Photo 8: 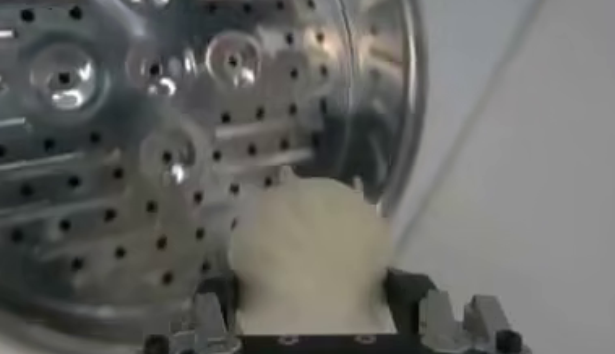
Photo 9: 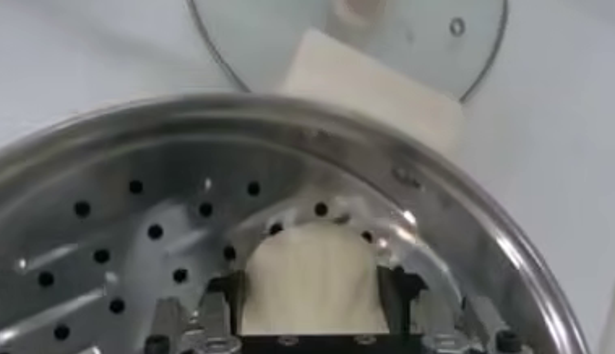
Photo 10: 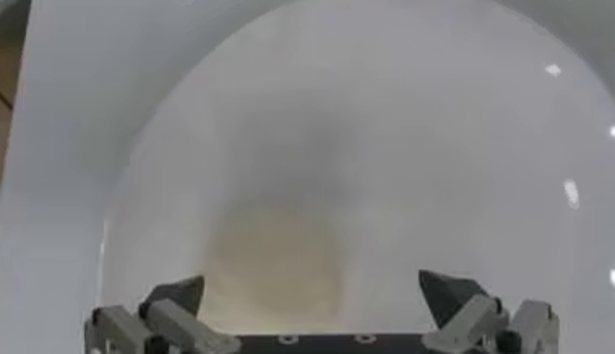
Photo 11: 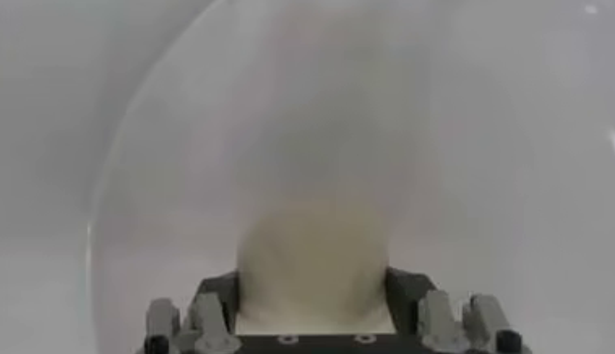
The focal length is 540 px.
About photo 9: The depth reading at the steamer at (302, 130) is 255 mm.
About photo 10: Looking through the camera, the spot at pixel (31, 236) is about 274 mm away.
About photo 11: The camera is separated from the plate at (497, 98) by 267 mm.
